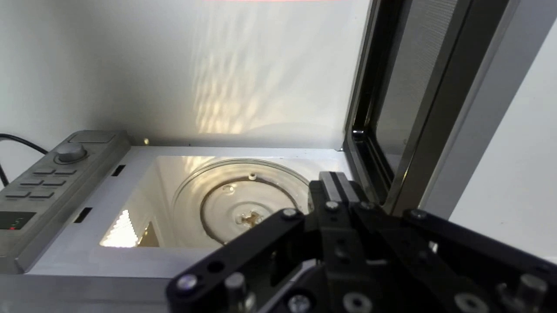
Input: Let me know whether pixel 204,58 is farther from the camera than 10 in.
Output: Yes
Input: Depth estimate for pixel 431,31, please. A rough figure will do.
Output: 0.26 m
